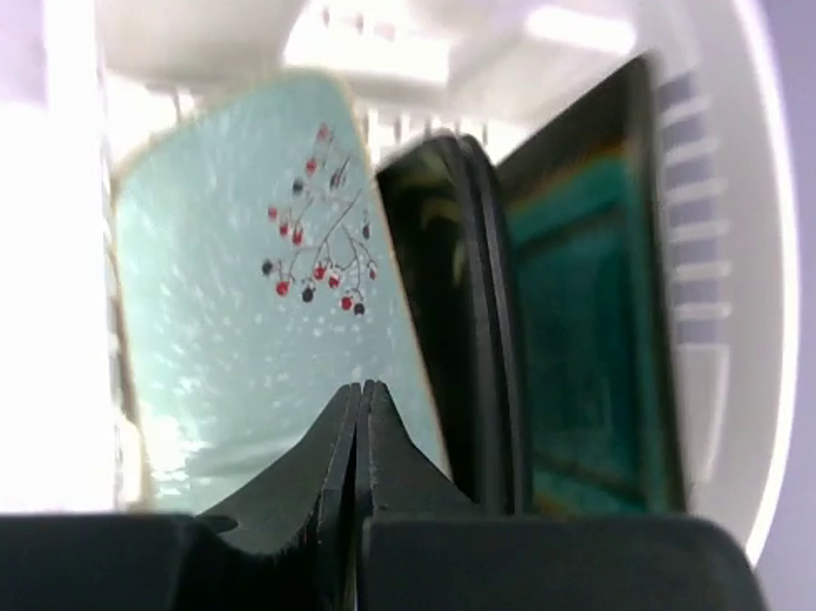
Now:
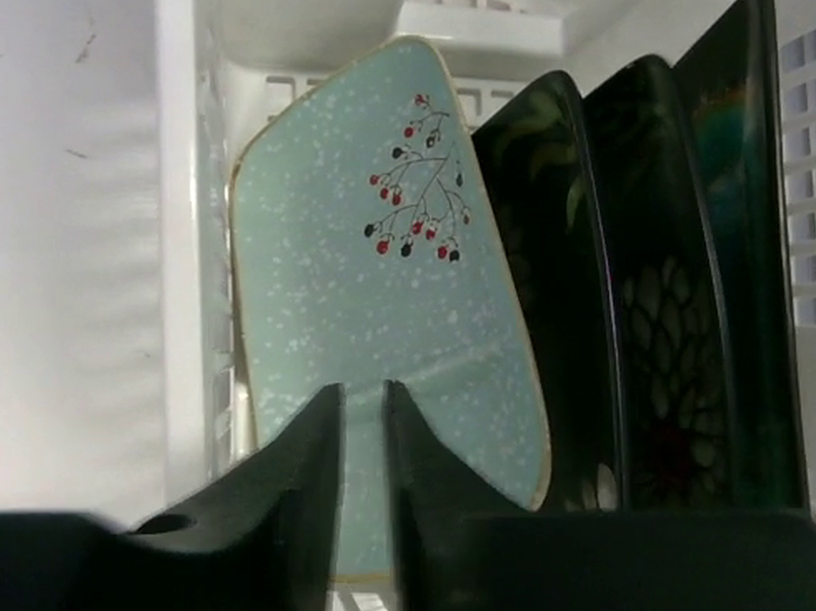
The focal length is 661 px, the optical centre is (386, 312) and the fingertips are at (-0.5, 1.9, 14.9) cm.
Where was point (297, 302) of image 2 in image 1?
[189, 338]
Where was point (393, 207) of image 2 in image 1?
[294, 246]
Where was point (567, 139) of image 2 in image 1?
[454, 197]
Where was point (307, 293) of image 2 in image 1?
[200, 329]
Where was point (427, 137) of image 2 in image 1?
[330, 176]
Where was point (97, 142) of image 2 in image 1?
out of view
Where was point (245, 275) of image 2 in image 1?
[130, 306]
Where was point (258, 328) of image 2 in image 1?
[146, 366]
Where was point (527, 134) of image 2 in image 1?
[416, 185]
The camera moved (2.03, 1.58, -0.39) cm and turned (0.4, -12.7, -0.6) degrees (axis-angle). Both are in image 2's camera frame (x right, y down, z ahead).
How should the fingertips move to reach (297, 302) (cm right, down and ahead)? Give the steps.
Match in image 1: (189, 338)
Lens distortion: small
Without the rotation = (189, 338) rotated by (-0.4, 12.7, 0.6) degrees = (341, 340)
Parallax in x = 341 - 297 = 44 px
Pixels from centre = 341 - 386 = -45 px
Depth = (focal length × move right - pixels from centre × move ahead) / parallax = (661 × 2.03 - (-45) × (-0.39)) / 44 = (1341.83 - 17.55) / 44 = 1324.28 / 44 = 30.1 cm
Right of the camera = (x - centre x) × depth / focal length = (297 - 386) × 30.1 / 661 = -4.1 cm
Down from the camera = (y - centre y) × depth / focal length = (302 - 312) × 30.1 / 661 = -0.5 cm
From the fingertips = (right, down, depth) - fingertips = (-4.1, -0.5, 30.1) - (-0.5, 1.9, 14.9) = (-3.6, -2.4, 15.2) cm
Is that point where the fingertips would close? no
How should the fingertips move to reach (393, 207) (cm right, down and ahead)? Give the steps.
Match in image 1: (294, 246)
Lens distortion: small
Without the rotation = (294, 246) rotated by (-0.4, 12.7, 0.6) degrees = (442, 251)
Parallax in x = 442 - 393 = 49 px
Pixels from centre = 442 - 386 = 56 px
Depth = (focal length × move right - pixels from centre × move ahead) / parallax = (661 × 2.03 - 56 × (-0.39)) / 49 = (1341.83 - (-21.84)) / 49 = 1363.67 / 49 = 27.8 cm
Right of the camera = (x - centre x) × depth / focal length = (393 - 386) × 27.8 / 661 = 0.3 cm
Down from the camera = (y - centre y) × depth / focal length = (207 - 312) × 27.8 / 661 = -4.4 cm
From the fingertips = (right, down, depth) - fingertips = (0.3, -4.4, 27.8) - (-0.5, 1.9, 14.9) = (0.8, -6.3, 12.9) cm
Is that point where the fingertips would close? no
